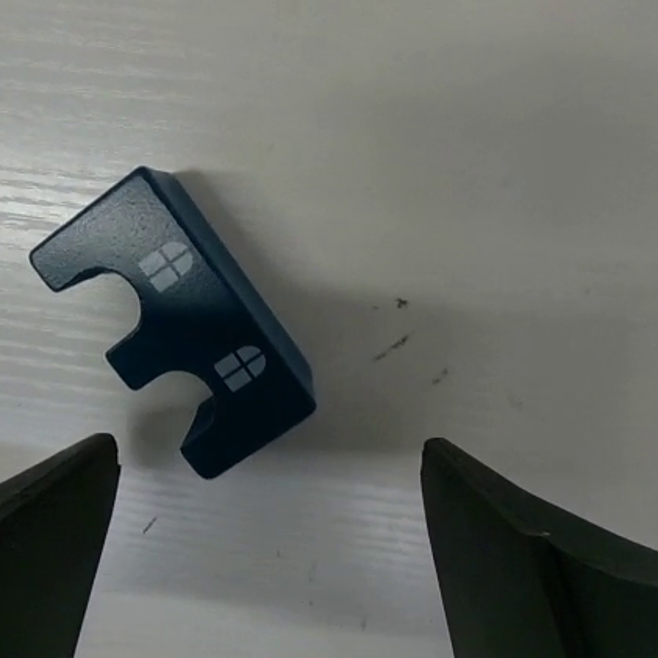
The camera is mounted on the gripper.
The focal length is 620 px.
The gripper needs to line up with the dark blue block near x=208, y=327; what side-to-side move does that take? 10 millimetres left
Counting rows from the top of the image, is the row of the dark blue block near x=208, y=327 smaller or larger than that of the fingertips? smaller
